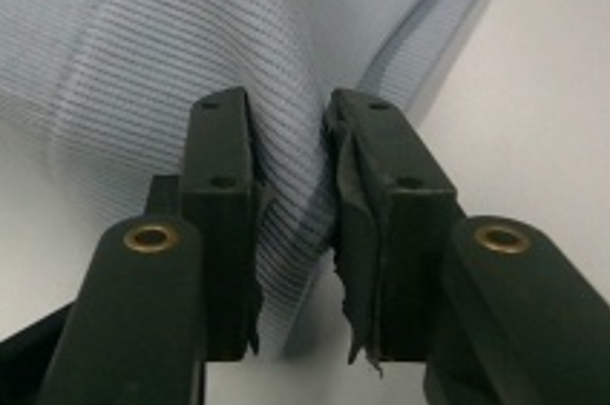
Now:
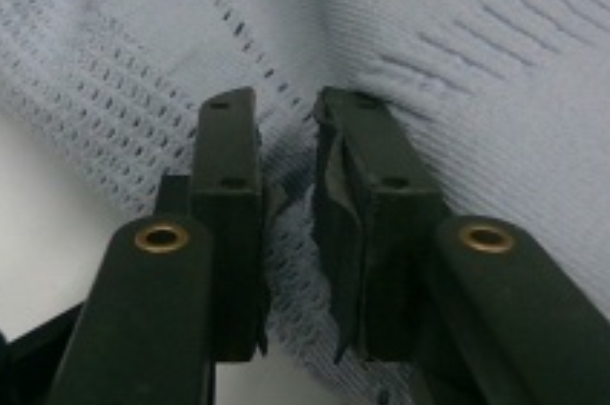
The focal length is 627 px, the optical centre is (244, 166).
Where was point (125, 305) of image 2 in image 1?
on the gripper
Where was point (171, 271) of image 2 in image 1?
on the gripper
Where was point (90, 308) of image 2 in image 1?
on the gripper
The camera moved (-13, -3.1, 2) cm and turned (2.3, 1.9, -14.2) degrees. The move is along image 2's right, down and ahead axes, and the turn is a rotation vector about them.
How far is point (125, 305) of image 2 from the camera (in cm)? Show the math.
In image 1: it moves with the camera, so can't triangulate
Depth ≈ 6.5 cm
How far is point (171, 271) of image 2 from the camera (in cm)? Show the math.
In image 1: it moves with the camera, so can't triangulate
Depth ≈ 7.0 cm
